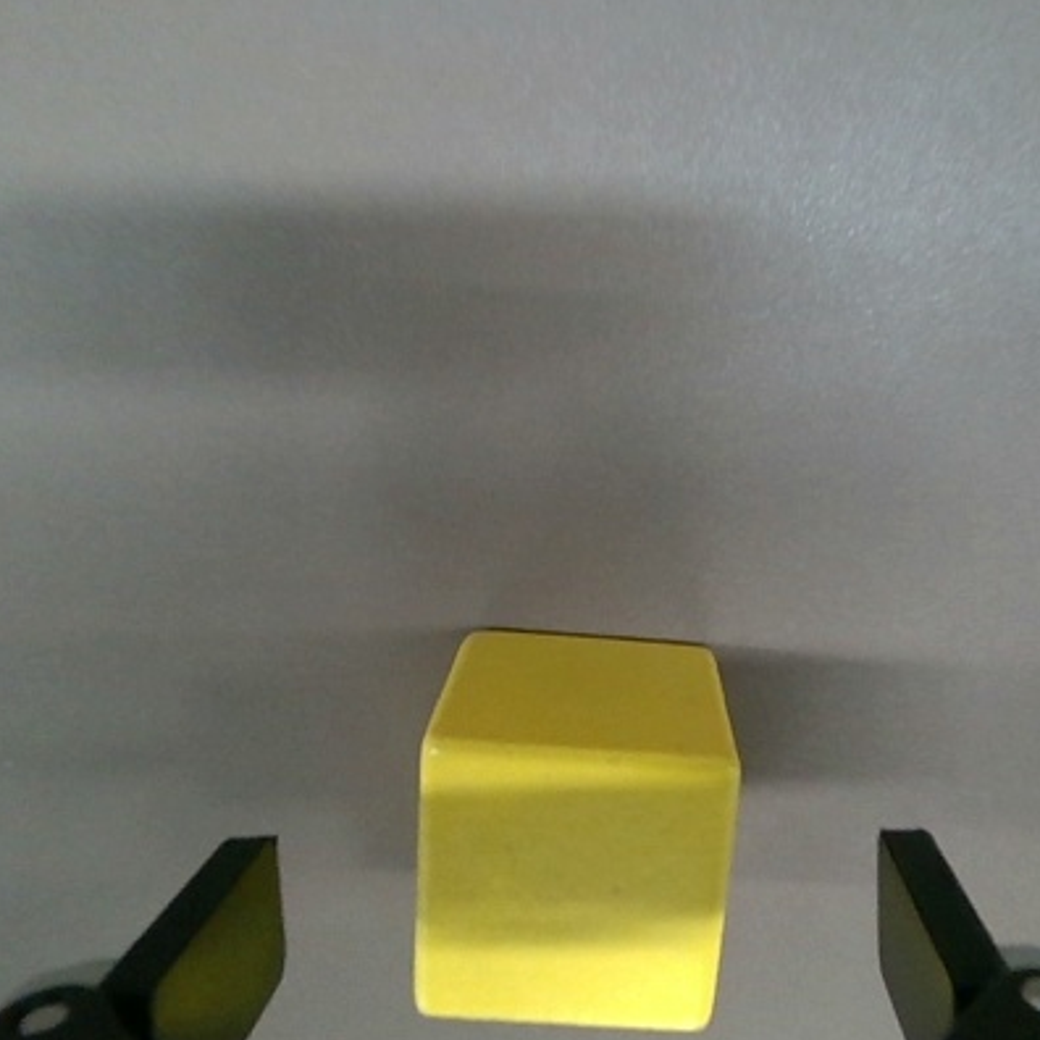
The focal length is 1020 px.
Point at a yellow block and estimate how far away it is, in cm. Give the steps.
Pixel: (579, 862)
Opposite edges: (564, 1023), (588, 635)
Span in the image = √((588 - 564)² + (1023 - 635)²) = 389 px
Physical span ≈ 6.7 cm
Depth = focal length · physical span / span in the image = 1020 · 6.7 / 389 = 17.6 cm
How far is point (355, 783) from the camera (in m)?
0.207
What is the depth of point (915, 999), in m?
0.129
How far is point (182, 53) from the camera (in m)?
0.176
